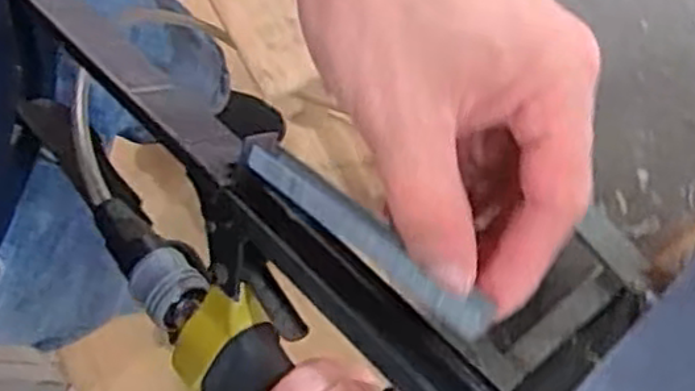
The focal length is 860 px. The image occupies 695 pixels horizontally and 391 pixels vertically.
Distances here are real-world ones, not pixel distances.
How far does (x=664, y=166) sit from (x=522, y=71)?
1512 millimetres

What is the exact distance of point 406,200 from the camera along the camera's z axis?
0.816ft

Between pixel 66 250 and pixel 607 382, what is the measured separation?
0.530 meters

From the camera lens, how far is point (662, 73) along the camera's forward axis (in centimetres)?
169.7

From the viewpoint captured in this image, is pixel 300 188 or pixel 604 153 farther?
pixel 604 153

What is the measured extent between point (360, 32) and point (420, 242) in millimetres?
64

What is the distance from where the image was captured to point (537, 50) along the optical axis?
0.232m

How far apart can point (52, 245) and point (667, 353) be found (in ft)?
1.948

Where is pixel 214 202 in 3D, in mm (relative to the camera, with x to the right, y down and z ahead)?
(-51, 3, 331)

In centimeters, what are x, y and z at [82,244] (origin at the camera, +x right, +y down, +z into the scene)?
(-22.7, 4.2, 73.3)

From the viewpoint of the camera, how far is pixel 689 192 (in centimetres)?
162.3

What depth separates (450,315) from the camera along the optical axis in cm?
26.2

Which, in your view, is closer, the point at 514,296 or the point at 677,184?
the point at 514,296

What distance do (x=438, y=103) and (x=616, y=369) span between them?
2.271 feet

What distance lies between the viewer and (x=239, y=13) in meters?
0.659

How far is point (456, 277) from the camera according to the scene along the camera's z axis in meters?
0.257

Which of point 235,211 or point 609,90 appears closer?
point 235,211

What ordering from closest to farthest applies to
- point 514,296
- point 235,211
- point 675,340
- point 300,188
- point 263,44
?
point 514,296 < point 300,188 < point 235,211 < point 263,44 < point 675,340

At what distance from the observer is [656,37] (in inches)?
67.31

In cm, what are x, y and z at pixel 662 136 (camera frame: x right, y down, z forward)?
(60.6, -11.4, 165.9)

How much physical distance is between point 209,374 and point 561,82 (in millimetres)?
192

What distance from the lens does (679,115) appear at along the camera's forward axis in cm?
167.0

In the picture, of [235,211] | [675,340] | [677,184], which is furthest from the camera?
[677,184]
